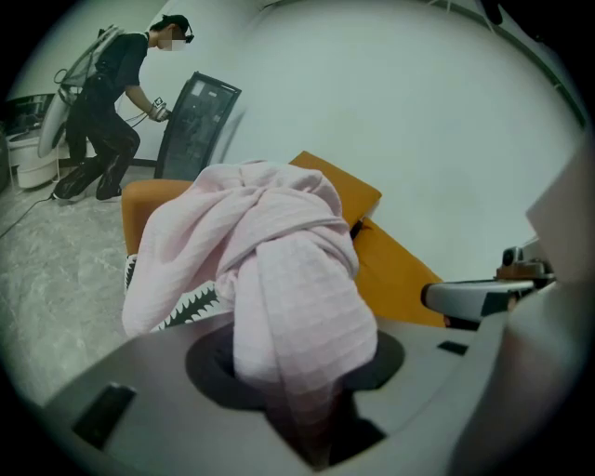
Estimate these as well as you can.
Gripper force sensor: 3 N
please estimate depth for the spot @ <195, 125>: 699 mm.
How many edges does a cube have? A cube has 12 edges.
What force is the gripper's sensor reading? The gripper's force sensor reads 3 N.
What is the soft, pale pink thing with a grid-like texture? It is a piece of pink cloth with a waffle-like texture.
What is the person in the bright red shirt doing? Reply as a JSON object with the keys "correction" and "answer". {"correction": "The person's shirt is dark, not bright red.", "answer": "The person is leaning forward with a hand on a dark upright panel."}
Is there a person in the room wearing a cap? Yes, a person wearing a dark cap is in the room.
